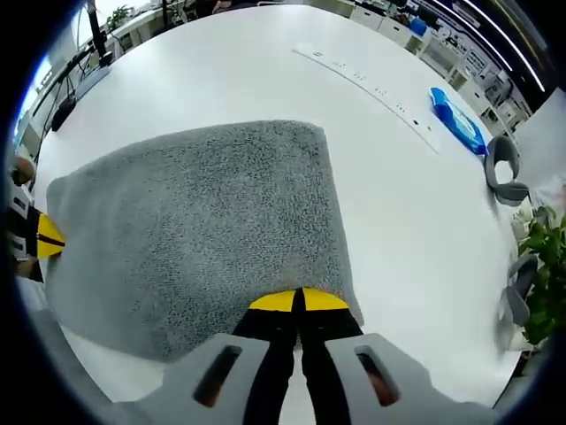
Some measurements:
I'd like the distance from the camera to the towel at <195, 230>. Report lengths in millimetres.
111 mm.
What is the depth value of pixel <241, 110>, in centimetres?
16.9 cm.
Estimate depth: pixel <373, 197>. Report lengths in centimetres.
16.0 cm.
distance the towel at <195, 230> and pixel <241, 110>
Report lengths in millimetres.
129 mm.
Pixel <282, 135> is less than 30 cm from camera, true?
Yes.
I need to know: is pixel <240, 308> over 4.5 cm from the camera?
Yes.
